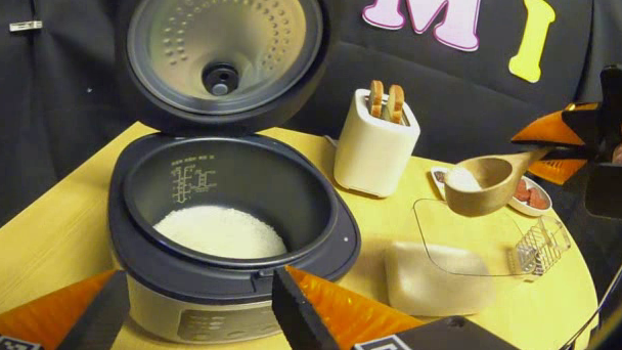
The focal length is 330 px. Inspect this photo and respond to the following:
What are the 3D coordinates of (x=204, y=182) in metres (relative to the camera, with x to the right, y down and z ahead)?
(-0.134, 0.013, 0.398)

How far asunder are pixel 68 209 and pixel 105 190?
7.8cm

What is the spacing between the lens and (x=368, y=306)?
0.393ft

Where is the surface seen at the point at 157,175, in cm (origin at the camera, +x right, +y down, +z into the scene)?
(-16.4, 0.4, 32.5)

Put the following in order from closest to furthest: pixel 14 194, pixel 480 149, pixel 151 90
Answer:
1. pixel 151 90
2. pixel 14 194
3. pixel 480 149

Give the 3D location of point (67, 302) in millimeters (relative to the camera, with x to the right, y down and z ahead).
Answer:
(-87, 62, 93)

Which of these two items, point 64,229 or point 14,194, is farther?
point 14,194

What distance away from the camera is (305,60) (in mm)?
349

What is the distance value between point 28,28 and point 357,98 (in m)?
0.862

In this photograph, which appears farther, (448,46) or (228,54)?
(448,46)

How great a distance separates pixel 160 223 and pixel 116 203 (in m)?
0.116

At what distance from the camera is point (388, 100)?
0.619m

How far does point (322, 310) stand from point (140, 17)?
28.9cm

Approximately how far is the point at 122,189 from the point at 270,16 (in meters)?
0.238

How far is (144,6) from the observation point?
8.70 inches

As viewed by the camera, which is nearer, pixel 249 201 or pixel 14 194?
pixel 249 201

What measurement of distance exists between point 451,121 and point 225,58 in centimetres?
77.3

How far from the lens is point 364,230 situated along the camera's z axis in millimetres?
540

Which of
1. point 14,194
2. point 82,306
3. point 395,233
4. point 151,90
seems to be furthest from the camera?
point 14,194

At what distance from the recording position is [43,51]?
2.021 feet

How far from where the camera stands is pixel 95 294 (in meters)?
0.105

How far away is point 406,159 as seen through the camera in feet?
1.965

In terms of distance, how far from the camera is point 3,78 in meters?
0.518
